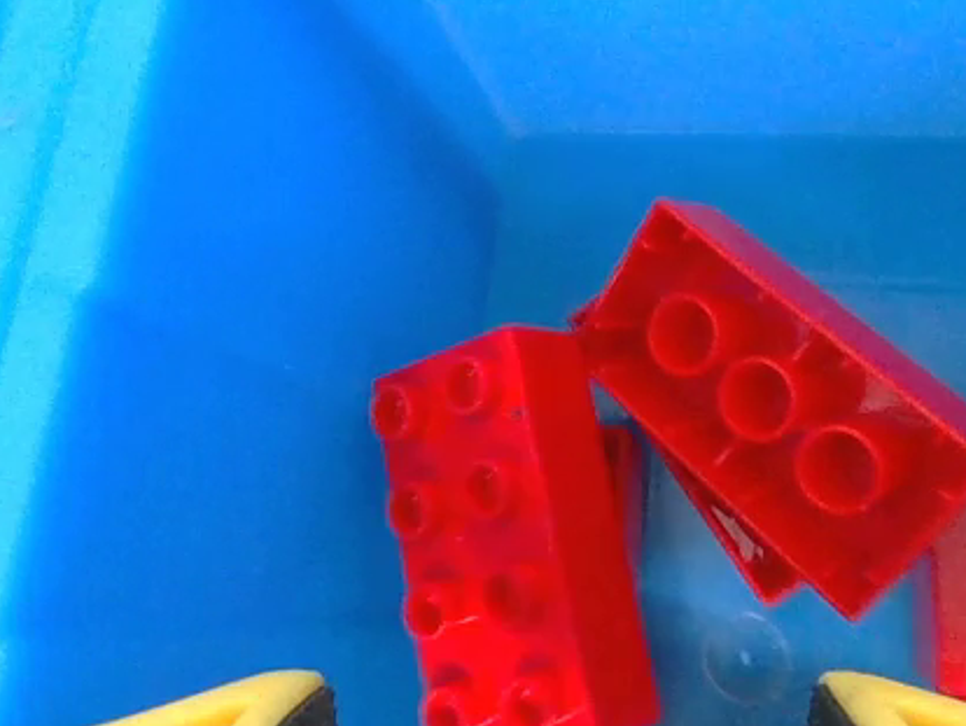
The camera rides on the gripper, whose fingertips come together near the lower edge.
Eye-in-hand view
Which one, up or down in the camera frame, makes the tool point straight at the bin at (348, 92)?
Up
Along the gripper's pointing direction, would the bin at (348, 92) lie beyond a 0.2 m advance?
No
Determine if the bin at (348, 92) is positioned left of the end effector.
Yes
